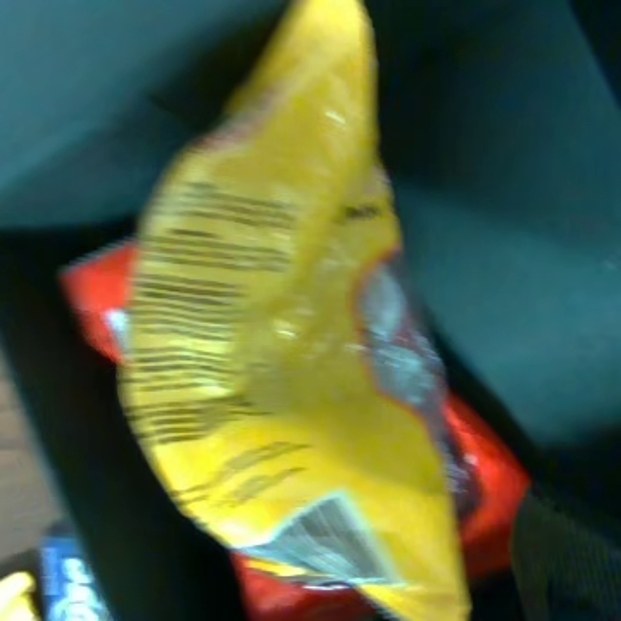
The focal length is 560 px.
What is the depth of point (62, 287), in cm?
20.0
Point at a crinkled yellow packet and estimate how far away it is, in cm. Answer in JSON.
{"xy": [269, 345], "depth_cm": 12.4}
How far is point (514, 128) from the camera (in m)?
0.187
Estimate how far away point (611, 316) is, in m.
0.182
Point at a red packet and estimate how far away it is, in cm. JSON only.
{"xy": [485, 475], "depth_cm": 16.6}
